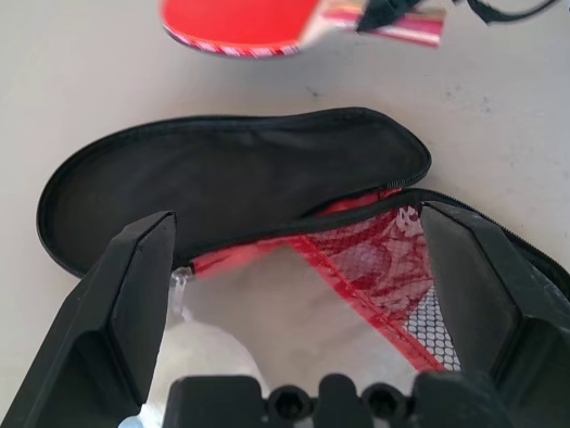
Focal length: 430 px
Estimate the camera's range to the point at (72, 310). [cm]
Looks like 8.1 cm.
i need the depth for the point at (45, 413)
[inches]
Approximately 2.5 in.
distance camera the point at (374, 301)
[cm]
I'd estimate 25.6 cm.
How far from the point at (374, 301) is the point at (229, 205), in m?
I'd say 0.120 m.
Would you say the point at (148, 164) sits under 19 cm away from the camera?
Nope.
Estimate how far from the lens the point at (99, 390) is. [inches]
It's roughly 3.1 in from the lens.
